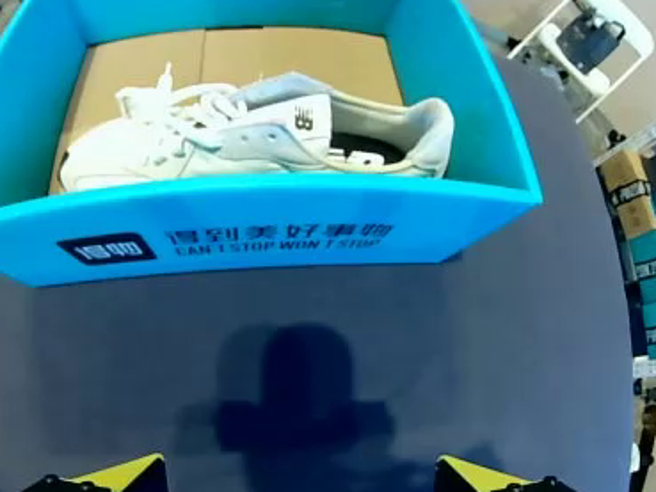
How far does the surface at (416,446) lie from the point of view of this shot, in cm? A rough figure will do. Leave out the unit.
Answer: 28
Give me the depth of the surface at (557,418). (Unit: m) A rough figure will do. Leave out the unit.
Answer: 0.31
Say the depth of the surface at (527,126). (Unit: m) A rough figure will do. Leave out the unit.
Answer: 0.44
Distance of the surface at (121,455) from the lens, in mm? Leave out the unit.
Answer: 227
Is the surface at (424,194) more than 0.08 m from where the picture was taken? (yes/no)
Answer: yes
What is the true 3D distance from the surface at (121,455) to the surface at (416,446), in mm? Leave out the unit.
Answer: 247
